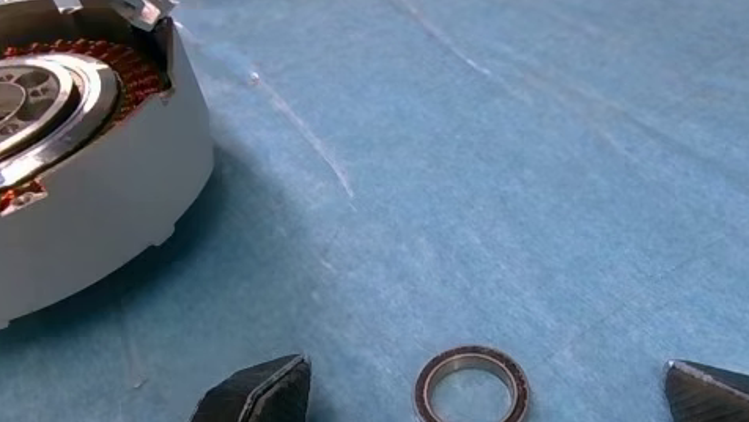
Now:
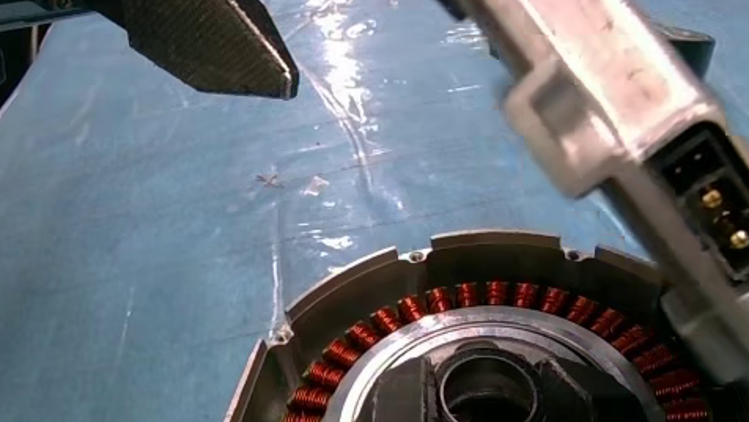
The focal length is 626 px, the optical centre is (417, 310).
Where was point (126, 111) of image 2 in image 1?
out of view
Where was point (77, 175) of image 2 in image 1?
out of view
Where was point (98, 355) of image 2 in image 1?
out of view
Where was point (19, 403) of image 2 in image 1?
out of view
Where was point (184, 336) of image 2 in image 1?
out of view
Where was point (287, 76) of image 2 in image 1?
out of view
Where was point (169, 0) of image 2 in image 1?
out of view
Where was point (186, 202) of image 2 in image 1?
out of view
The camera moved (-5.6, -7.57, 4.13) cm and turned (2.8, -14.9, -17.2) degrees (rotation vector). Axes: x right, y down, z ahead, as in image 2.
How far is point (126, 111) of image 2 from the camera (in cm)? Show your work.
Match in image 1: out of view, so can't triangulate
Depth by eye ≈ 29.0 cm
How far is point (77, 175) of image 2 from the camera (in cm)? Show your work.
Match in image 1: out of view, so can't triangulate
Depth by eye ≈ 25.2 cm
